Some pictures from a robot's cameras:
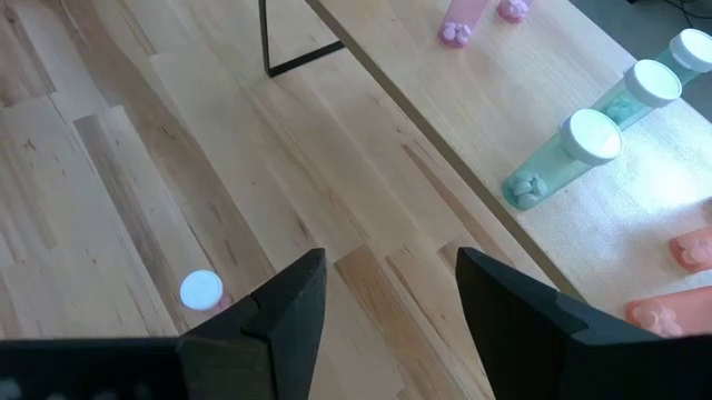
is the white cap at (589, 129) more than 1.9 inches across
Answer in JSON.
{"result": false}
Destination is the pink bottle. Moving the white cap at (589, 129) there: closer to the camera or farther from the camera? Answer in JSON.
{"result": "farther"}
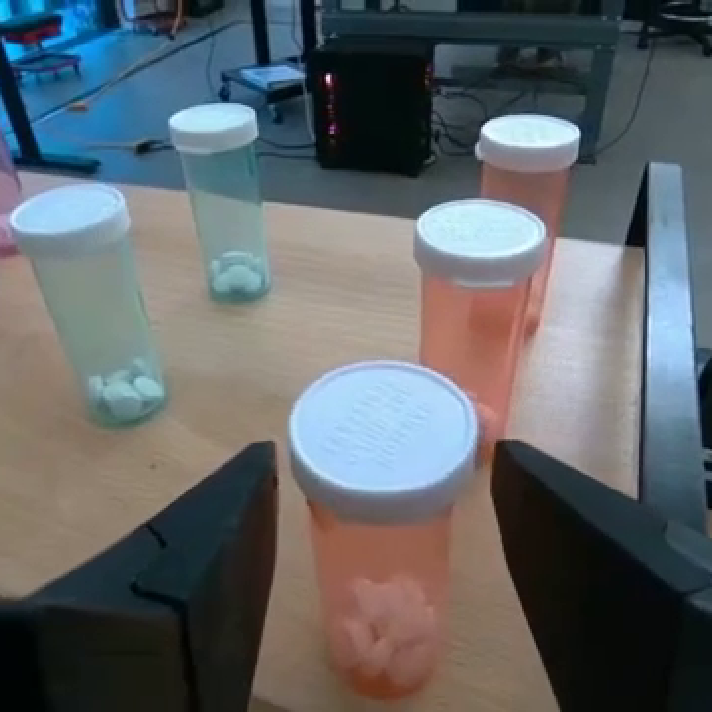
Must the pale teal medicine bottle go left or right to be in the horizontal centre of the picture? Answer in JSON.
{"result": "right"}
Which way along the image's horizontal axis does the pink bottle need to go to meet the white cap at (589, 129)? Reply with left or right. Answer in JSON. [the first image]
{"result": "right"}
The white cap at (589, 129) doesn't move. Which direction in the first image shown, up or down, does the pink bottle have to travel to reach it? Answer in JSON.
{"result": "down"}
